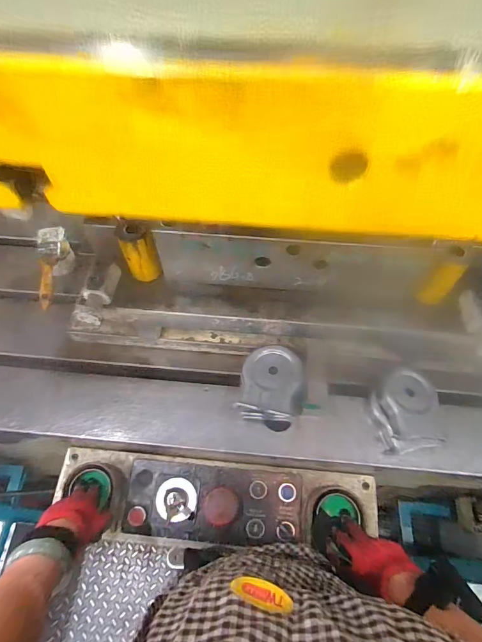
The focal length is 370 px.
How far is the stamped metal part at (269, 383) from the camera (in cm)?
61.3
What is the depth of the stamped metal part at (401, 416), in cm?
64.2
